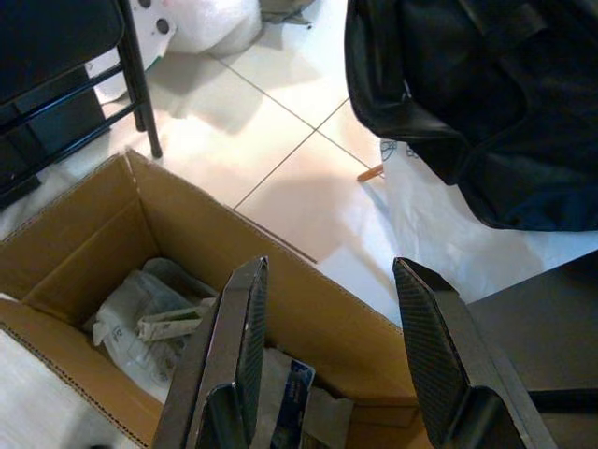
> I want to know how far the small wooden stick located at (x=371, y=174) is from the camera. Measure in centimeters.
Close to 94.5 centimeters.
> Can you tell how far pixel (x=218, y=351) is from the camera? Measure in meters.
0.074 meters.
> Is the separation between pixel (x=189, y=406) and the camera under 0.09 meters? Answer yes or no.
Yes.
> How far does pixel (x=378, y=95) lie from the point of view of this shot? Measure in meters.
It's roughly 0.498 meters from the lens.
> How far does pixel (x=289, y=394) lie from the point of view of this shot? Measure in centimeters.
Estimated at 56.8 centimeters.
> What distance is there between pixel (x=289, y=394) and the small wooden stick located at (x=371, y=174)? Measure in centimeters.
Approximately 56.4 centimeters.
